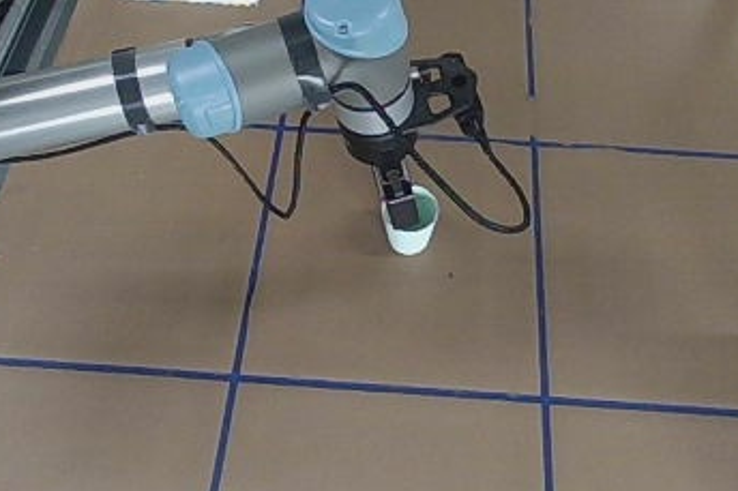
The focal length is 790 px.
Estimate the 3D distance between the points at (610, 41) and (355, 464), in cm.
81.9
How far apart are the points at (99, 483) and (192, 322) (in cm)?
22.1
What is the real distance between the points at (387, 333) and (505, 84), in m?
0.474
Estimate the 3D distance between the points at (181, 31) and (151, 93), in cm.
68.1
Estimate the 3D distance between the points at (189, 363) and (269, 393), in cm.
11.4
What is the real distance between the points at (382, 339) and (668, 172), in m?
0.512
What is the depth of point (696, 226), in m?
1.156
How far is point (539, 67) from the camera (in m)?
1.333
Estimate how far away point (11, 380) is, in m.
1.022
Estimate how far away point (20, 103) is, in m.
0.715
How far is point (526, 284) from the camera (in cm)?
110.0
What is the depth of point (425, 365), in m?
1.031
